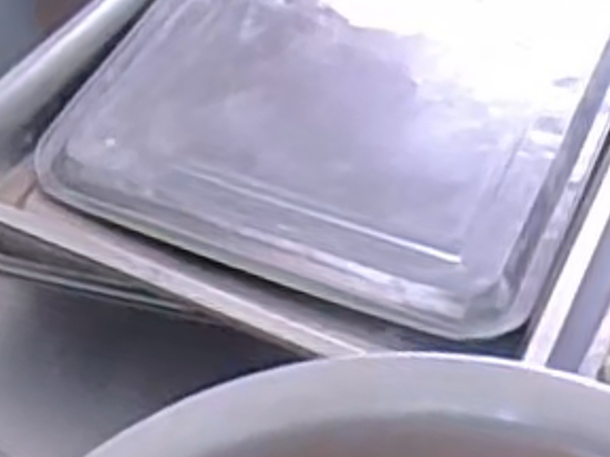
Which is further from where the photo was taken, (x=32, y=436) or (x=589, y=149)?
(x=589, y=149)

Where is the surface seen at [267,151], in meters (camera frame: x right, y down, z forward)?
(-0.025, -0.052, 0.841)

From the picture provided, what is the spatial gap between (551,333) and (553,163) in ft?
0.552

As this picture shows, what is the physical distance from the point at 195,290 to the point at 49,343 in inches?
5.92

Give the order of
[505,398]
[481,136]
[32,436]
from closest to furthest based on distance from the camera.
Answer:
1. [505,398]
2. [32,436]
3. [481,136]

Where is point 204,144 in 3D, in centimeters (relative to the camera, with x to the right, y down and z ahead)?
(-6.7, -5.6, 83.1)

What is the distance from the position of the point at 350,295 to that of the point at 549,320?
11.9 centimetres

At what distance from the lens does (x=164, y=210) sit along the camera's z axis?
79.5 centimetres

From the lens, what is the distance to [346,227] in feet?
2.523

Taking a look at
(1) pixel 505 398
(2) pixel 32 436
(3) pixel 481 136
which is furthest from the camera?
(3) pixel 481 136

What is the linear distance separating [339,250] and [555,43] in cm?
26.3

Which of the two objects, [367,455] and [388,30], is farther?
[388,30]

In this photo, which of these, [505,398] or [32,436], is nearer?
[505,398]

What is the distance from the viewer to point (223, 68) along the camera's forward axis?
0.877 metres

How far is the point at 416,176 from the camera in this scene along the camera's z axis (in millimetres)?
808

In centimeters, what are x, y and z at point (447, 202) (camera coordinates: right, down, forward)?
(8.9, -1.7, 77.8)

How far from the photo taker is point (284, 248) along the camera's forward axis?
2.516ft

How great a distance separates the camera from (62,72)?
2.865ft

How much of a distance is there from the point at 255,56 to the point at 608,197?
269 mm

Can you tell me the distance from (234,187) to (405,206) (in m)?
0.109

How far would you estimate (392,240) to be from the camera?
0.760 meters

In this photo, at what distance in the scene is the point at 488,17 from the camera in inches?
36.70

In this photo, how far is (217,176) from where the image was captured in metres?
0.799
